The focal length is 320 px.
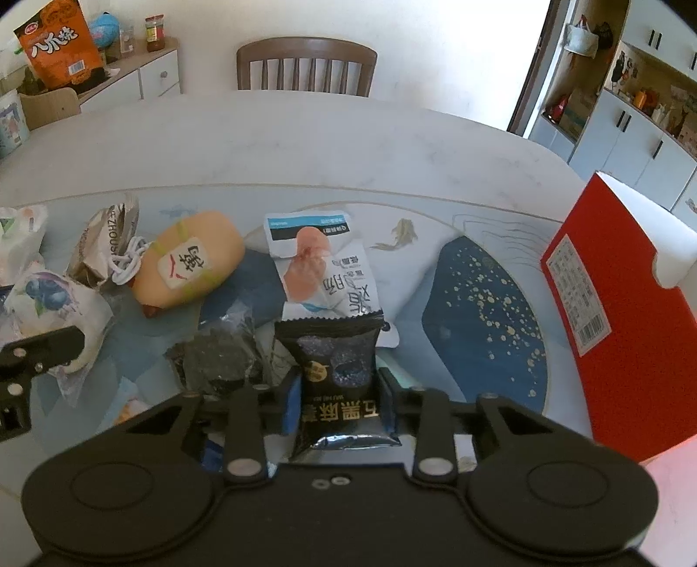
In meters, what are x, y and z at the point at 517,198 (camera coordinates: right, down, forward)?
(0.216, -0.125, 0.345)

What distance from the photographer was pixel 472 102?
3.325 ft

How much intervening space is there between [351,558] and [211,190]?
303 mm

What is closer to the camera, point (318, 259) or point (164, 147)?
point (318, 259)

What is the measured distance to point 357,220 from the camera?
10.65 inches

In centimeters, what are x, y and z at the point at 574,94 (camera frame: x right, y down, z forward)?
(181.8, -160.3, 166.4)

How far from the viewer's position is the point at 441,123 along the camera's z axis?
452 millimetres

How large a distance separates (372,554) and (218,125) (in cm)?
45.2

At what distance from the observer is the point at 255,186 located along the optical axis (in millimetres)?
285

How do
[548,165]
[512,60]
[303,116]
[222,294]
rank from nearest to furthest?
[222,294]
[303,116]
[548,165]
[512,60]

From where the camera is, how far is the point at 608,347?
0.576 feet

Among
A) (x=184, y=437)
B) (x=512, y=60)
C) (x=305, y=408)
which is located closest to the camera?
(x=184, y=437)

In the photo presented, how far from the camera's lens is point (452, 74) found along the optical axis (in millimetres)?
929

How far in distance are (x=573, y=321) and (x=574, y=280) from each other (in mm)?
34

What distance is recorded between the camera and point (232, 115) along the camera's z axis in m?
0.385

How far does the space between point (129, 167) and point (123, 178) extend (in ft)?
0.077

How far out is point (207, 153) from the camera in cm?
31.7

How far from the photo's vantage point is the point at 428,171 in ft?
1.126

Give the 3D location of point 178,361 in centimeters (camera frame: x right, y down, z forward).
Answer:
(-8.6, 3.2, 15.5)

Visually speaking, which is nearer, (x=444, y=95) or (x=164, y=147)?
(x=164, y=147)

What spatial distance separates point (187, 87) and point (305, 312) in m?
1.193
